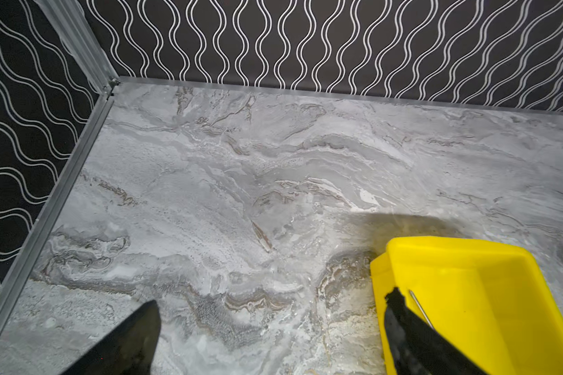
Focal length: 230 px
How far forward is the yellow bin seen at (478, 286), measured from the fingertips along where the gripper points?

6.7 in.

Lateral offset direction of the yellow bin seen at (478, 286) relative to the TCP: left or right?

Right.

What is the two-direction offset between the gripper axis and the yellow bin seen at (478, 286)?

Right by 11.3 in / down by 7.0 in.

